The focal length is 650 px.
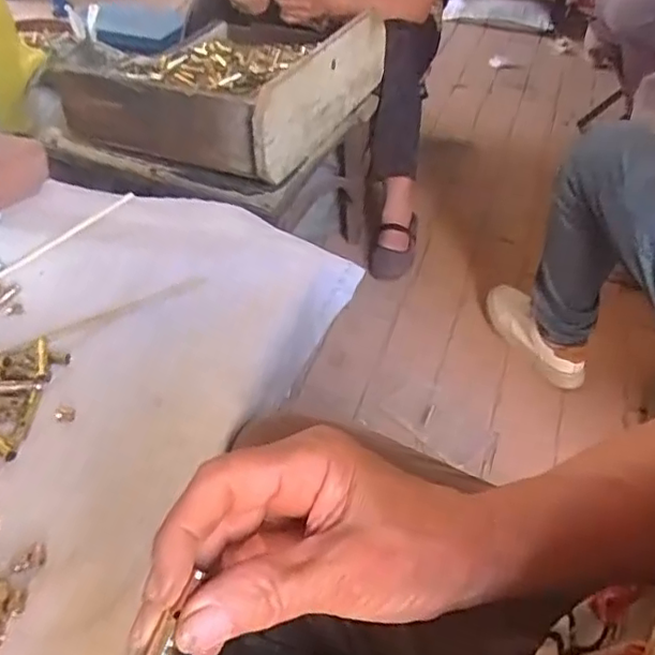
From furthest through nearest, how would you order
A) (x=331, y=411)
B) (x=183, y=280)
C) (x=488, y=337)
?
1. (x=488, y=337)
2. (x=331, y=411)
3. (x=183, y=280)

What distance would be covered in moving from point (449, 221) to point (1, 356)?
1.259 m

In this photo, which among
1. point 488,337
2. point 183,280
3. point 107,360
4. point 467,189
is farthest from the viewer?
point 467,189

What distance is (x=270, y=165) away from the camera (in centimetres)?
93.4

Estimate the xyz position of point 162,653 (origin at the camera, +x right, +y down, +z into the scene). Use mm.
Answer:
(-54, 107, 216)

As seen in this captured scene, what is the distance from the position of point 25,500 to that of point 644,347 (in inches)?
48.70

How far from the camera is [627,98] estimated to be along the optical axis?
6.561 feet

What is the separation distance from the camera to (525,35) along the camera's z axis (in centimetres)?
256.8

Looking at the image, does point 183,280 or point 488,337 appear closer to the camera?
point 183,280

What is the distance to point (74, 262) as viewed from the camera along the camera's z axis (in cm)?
54.9

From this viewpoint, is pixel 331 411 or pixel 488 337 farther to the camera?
pixel 488 337

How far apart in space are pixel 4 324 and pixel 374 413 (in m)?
0.745

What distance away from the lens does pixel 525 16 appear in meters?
2.563

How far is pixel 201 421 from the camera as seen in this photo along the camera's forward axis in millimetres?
446

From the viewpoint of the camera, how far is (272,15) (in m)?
1.205

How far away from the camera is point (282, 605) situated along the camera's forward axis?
0.226 m

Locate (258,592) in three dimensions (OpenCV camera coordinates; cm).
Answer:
(-2.4, 9.1, 22.5)

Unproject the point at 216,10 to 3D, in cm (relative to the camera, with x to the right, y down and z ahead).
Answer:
(-22.5, -63.9, 128.8)

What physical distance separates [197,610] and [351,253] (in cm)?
137.5

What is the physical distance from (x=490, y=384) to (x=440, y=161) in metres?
0.654

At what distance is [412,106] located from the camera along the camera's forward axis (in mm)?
1386

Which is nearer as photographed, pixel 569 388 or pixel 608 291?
pixel 569 388

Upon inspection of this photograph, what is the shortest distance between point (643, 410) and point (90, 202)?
41.18 inches
